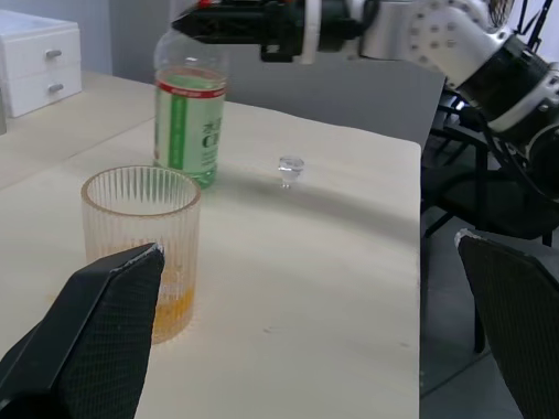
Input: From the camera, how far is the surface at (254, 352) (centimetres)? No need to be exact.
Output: Looks like 28 cm.
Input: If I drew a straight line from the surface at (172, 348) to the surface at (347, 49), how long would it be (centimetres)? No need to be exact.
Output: Approximately 28 cm.
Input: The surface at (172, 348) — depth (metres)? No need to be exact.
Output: Estimated at 0.28 m.
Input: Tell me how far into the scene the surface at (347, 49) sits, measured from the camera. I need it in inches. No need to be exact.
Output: It's about 15 in away.
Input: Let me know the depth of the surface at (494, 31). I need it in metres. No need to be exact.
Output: Looks like 0.34 m.
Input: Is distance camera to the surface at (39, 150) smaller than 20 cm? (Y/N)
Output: N
